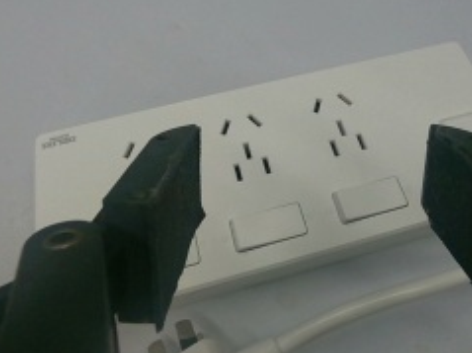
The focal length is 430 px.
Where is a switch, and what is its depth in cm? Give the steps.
Pixel: (374, 198)
Endpoints: (336, 208), (400, 190)
Span in pixels = sqrt((400 - 336)^2 + (208 - 190)^2) = 66 px
True span: about 2.9 cm
Distance = focal length * true span / span in pixels = 430 * 2.9 / 66 = 18.9 cm
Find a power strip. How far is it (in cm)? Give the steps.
Pixel: (313, 137)
Endpoints: (257, 85), (300, 269)
Span in pixels = sqrt((300 - 257)^2 + (269 - 85)^2) = 189 px
True span: about 8.7 cm
Distance = focal length * true span / span in pixels = 430 * 8.7 / 189 = 19.8 cm
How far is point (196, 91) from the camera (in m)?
0.24
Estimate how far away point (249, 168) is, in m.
0.19
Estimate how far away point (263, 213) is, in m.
0.18
